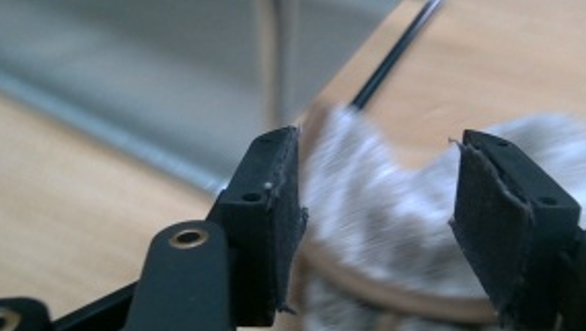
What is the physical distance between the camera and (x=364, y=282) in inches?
5.08

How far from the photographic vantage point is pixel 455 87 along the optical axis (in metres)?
0.274

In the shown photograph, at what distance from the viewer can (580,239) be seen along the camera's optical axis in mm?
66

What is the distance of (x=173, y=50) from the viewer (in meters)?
0.284

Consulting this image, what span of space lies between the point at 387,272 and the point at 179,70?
0.188 meters

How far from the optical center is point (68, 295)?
0.176 meters

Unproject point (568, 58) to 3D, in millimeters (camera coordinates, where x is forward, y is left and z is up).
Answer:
(305, -203, 79)

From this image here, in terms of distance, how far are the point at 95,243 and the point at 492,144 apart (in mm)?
160

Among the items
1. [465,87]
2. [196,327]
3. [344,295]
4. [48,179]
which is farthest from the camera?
[465,87]

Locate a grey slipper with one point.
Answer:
(399, 212)

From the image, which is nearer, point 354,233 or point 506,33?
point 354,233

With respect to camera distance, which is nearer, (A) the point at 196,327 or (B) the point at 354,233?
(A) the point at 196,327

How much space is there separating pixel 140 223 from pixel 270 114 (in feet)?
0.291

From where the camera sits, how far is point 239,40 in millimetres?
296

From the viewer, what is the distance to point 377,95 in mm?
264

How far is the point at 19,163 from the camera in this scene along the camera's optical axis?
21.8cm

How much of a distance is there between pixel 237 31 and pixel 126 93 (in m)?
0.088

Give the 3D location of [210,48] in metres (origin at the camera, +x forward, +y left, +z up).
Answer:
(0.288, 0.051, 0.074)
